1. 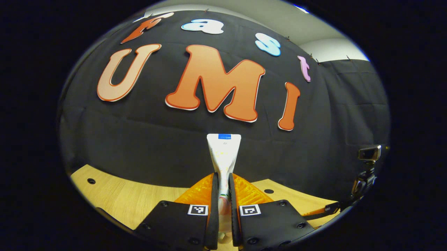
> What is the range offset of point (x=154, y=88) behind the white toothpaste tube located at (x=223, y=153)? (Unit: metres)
0.19 metres.
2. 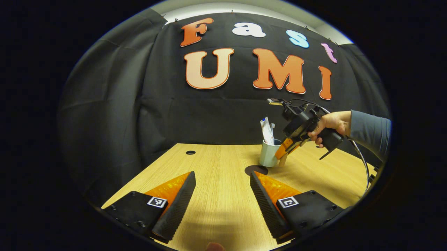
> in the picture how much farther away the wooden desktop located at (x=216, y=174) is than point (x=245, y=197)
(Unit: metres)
0.13 metres.
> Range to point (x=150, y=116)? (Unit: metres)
0.57 metres.
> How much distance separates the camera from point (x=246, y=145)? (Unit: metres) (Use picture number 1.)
0.49 metres.
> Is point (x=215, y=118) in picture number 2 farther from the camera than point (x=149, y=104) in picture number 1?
Yes.
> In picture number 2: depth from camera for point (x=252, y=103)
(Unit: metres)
0.64 metres.
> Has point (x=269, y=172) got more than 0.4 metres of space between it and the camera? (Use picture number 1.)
Yes.
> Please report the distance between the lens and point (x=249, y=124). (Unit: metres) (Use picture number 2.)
0.68 metres.
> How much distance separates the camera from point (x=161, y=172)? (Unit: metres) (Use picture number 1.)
0.38 metres.
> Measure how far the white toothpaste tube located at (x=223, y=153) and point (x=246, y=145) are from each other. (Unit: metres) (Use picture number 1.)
0.37 metres.
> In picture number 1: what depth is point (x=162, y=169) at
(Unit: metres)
0.38 metres.
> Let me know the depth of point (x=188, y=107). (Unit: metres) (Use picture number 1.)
0.39 metres.
